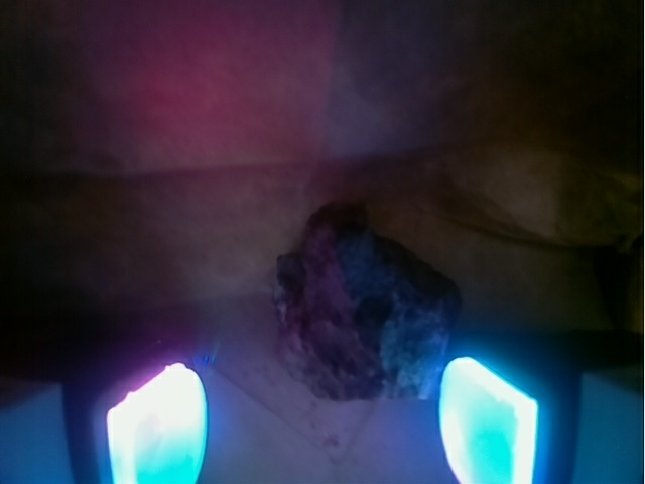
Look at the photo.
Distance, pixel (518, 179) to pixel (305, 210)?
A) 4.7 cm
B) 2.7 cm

A)

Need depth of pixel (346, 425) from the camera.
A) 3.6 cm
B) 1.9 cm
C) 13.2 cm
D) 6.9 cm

D)

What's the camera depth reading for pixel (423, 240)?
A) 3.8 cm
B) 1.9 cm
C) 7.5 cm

C)

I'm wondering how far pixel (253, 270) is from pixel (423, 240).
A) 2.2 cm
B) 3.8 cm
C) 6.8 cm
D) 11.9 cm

B)

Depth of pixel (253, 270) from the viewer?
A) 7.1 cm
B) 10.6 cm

A)

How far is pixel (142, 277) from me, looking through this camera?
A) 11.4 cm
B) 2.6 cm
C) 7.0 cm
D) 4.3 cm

C)

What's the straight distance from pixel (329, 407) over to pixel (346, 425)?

0.5 cm

